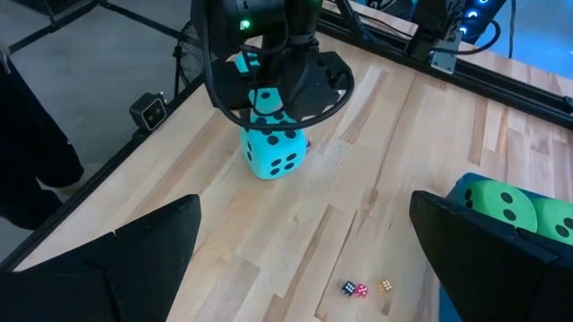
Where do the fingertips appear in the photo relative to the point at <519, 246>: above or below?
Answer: Above.
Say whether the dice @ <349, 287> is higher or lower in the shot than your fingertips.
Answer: Lower.
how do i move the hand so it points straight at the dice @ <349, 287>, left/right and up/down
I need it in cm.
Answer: Right by 7.5 centimetres, down by 23.9 centimetres.
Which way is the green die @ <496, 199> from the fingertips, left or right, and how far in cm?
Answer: Right by 28.0 centimetres.
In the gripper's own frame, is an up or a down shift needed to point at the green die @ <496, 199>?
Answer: Down.
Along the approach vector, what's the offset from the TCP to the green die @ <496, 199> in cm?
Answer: 25.7 centimetres.
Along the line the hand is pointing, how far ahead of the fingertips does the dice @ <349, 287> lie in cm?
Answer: 20.4 centimetres.
